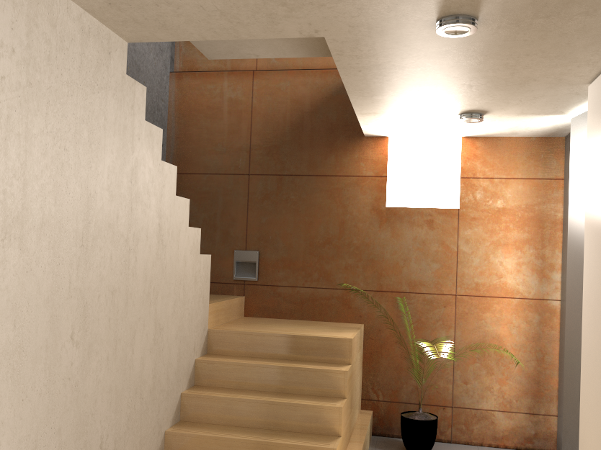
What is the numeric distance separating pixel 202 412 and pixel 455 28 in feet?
9.03

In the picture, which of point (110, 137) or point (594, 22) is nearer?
point (594, 22)

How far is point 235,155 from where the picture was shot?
5687mm

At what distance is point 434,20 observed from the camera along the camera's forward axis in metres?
2.79

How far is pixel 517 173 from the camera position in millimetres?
5259

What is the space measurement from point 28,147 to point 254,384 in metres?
2.43

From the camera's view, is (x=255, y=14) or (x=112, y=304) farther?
(x=112, y=304)

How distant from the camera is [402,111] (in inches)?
178

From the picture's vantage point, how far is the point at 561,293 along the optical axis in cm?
511

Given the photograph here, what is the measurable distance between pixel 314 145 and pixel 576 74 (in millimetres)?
2476

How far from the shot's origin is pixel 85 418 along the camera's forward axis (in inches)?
114

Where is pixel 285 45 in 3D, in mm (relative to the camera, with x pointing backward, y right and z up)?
(-4091, -95, 1148)

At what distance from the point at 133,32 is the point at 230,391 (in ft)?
7.76

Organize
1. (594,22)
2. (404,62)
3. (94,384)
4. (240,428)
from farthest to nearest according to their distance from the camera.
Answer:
(240,428) > (404,62) > (94,384) > (594,22)

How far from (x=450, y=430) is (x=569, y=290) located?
1656 millimetres

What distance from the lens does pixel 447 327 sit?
5293mm

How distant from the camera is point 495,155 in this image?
5.30 meters

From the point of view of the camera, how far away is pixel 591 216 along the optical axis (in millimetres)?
3495

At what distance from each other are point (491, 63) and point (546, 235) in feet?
7.50

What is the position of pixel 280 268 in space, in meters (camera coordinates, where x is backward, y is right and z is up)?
(-5.56, -0.17, -0.38)

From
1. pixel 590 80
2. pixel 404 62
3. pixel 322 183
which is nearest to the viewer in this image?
pixel 404 62

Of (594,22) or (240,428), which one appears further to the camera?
(240,428)

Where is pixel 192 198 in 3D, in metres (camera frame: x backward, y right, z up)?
(-5.74, -0.98, 0.24)
